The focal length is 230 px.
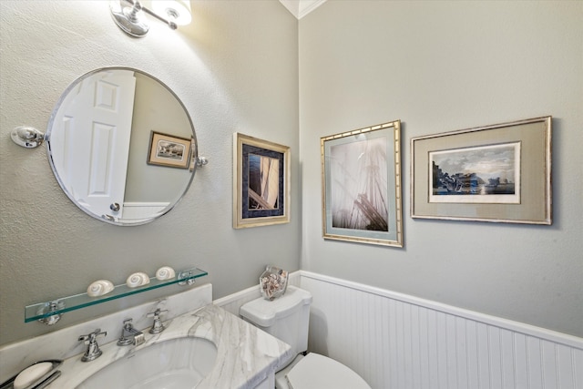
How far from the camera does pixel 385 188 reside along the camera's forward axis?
129cm

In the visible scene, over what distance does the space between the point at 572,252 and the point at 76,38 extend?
1959 mm

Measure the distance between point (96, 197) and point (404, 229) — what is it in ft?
4.56

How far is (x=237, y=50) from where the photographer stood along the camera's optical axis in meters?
1.29

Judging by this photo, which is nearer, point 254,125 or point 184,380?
point 184,380

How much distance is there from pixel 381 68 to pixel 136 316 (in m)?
1.70

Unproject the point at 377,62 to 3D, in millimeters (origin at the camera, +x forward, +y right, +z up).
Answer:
(1336, 507, 778)

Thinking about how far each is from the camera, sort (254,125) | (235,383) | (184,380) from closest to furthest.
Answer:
(235,383) → (184,380) → (254,125)

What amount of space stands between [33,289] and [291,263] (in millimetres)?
1223

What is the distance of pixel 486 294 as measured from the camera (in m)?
1.02

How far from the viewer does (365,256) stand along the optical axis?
138 cm

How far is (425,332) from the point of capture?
1.16m

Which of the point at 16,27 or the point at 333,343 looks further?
the point at 333,343

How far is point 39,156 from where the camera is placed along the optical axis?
710mm

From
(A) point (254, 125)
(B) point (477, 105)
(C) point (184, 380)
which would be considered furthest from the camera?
(A) point (254, 125)

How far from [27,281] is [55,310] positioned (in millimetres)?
125

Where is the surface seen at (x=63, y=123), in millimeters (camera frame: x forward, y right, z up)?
(743, -747, 233)

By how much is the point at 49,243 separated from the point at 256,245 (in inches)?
34.4

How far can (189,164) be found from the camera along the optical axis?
3.44ft

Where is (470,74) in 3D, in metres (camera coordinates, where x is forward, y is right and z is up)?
(1.06, 0.84, 0.56)

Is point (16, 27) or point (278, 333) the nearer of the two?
point (16, 27)

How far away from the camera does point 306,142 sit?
65.2 inches

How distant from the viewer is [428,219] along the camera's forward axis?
3.80ft
